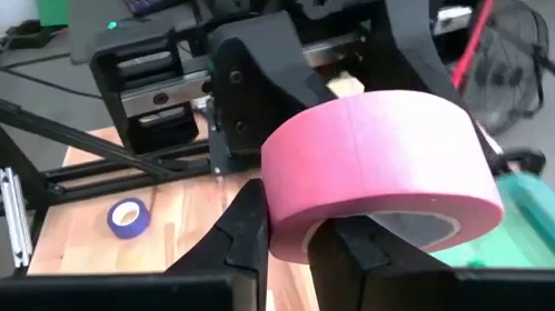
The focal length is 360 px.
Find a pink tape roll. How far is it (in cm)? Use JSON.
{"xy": [374, 154], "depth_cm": 7.6}
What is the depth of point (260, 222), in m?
0.08
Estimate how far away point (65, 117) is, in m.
2.34
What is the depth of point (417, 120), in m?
0.08
